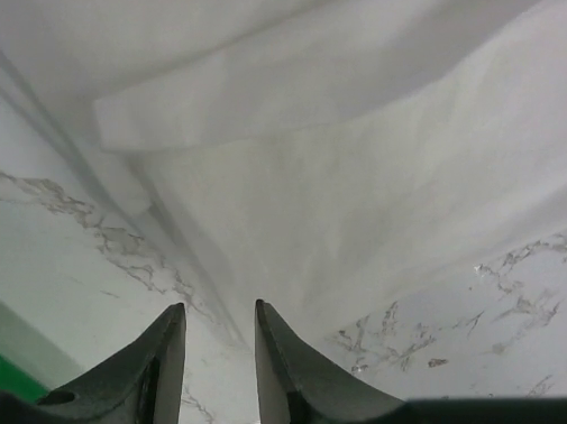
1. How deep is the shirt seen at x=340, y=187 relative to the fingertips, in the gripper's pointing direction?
Roughly 1.6 in.
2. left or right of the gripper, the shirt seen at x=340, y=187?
My answer: right.
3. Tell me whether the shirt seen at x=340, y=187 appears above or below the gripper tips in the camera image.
The shirt seen at x=340, y=187 appears above the gripper tips in the camera image.
